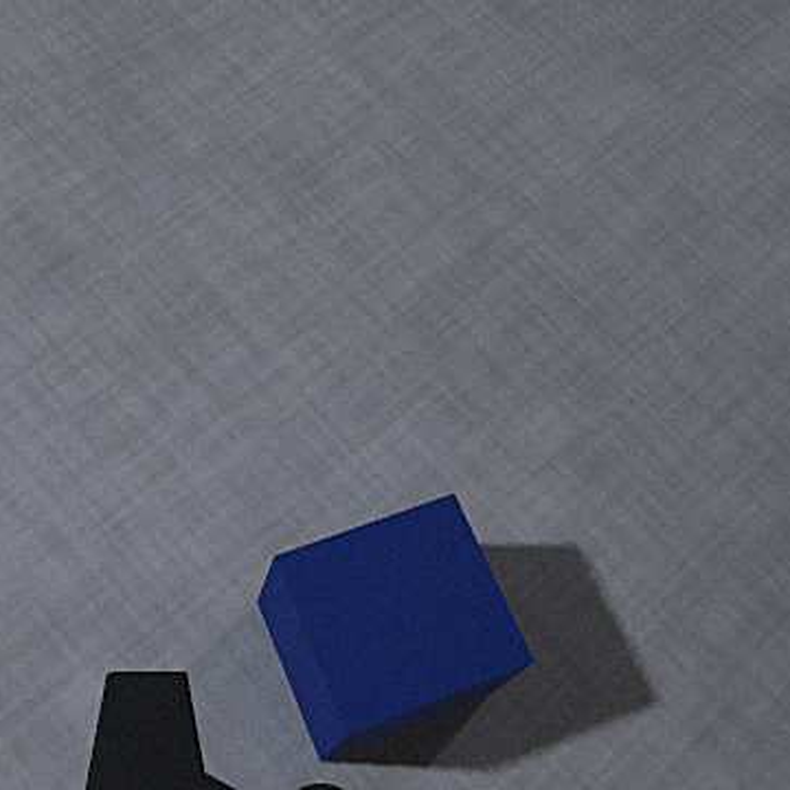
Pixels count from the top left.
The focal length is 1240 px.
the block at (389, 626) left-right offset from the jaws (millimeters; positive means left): -49
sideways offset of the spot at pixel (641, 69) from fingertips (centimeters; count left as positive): -12
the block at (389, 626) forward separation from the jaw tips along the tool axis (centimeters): 7
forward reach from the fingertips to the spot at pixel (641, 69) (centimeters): 18
